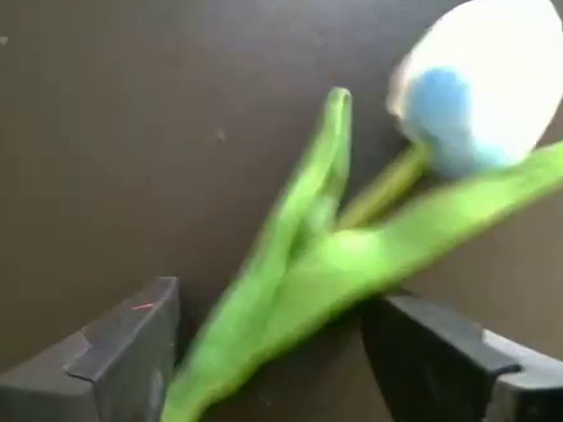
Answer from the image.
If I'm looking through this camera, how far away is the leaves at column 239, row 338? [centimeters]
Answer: About 9.1 cm.
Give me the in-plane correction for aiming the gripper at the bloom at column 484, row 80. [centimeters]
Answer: Right 4.3 cm, up 5.3 cm.
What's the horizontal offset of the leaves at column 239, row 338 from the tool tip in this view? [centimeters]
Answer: Left 0.9 cm.
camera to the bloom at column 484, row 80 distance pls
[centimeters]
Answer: About 8.8 cm.
